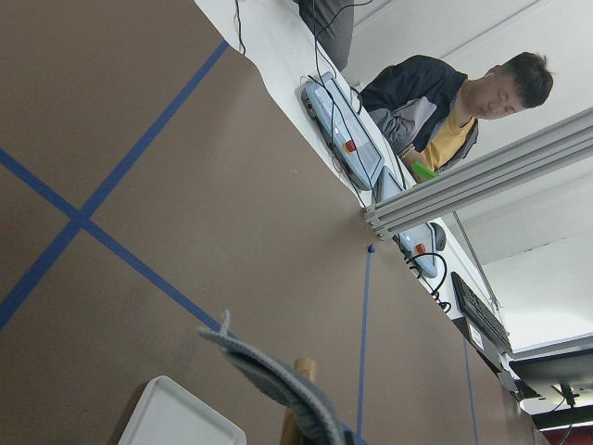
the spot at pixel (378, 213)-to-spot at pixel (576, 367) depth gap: 14.1 inches.
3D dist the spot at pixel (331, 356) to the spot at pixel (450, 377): 16.1 inches.
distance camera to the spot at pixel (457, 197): 28.0 inches.
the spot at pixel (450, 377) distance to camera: 32.8 inches.
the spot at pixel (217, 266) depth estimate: 17.4 inches.
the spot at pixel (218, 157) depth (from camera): 20.1 inches.
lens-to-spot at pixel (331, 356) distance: 21.3 inches.
